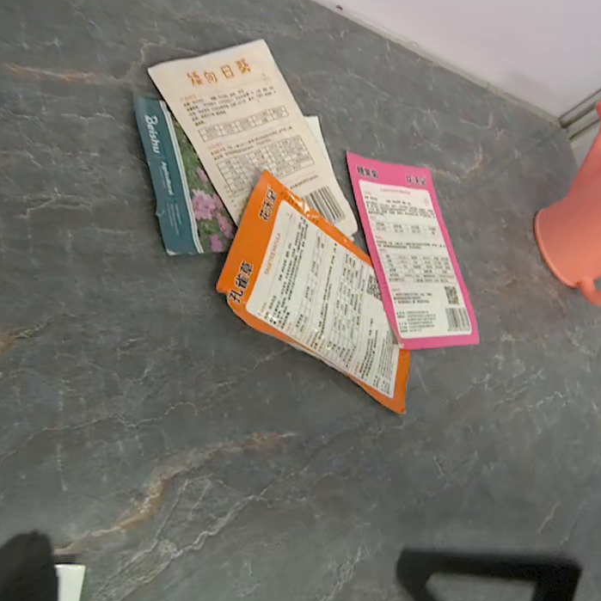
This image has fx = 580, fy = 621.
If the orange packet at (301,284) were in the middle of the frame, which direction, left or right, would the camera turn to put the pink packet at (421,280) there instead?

right

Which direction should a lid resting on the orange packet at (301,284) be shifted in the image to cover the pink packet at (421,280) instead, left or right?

right

